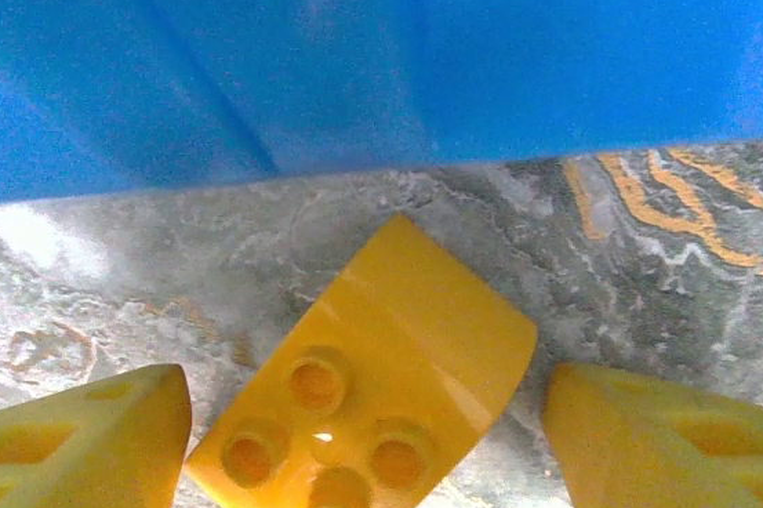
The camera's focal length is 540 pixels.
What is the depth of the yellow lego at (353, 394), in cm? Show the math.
Actual span ~ 3.1 cm
Edge pixels: (285, 338), (447, 472)
Span in pixels = sqrt((447 - 285)**2 + (472 - 338)**2) = 210 px
Distance = focal length * actual span / span in pixels = 540 * 3.1 / 210 = 8.0 cm
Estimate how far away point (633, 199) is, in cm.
8.9
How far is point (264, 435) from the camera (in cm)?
8.1
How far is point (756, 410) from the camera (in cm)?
7.0
